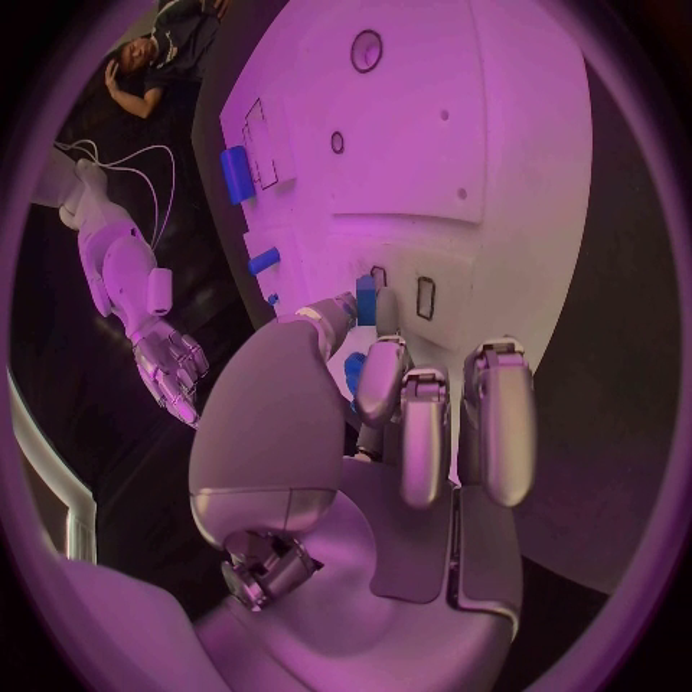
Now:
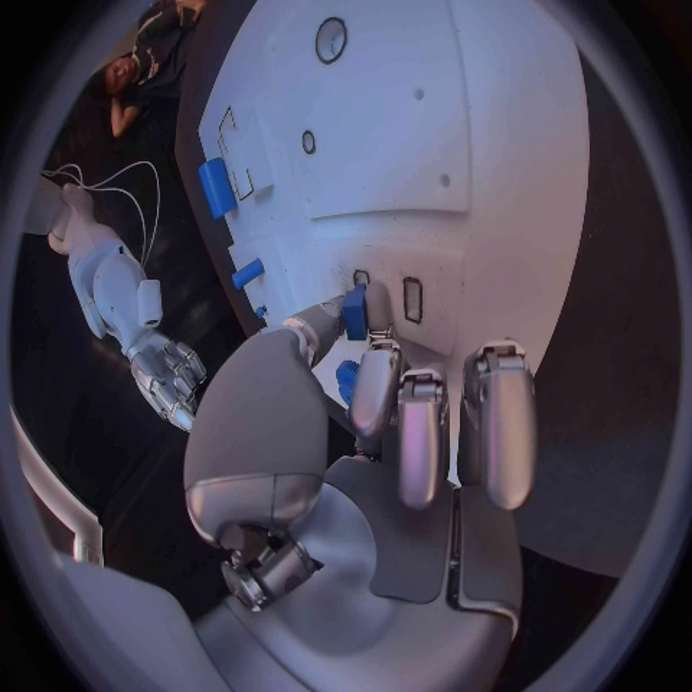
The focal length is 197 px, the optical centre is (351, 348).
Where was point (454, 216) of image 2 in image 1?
[468, 226]
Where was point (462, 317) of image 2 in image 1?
[469, 317]
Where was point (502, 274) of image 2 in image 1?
[507, 281]
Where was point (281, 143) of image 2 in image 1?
[308, 139]
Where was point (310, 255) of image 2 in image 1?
[329, 249]
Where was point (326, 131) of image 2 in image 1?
[355, 135]
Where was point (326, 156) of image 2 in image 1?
[353, 158]
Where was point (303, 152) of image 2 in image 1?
[331, 151]
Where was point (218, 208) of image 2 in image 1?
[237, 195]
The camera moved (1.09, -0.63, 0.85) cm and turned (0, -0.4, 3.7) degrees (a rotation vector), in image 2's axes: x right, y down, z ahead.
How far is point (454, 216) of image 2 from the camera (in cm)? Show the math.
Same point in image 1: (468, 226)
Lens distortion: too large to triangulate
Estimated depth ≈ 8.1 cm
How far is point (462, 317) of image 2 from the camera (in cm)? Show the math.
Same point in image 1: (469, 317)
Lens distortion: too large to triangulate
Estimated depth ≈ 10.3 cm
